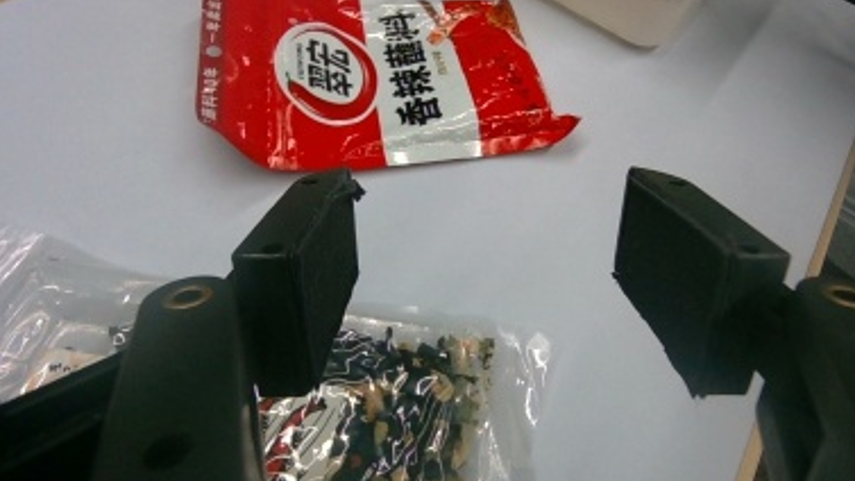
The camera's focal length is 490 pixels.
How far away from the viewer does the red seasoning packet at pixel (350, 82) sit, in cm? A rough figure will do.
31 cm
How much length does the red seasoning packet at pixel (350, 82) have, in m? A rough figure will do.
0.20 m
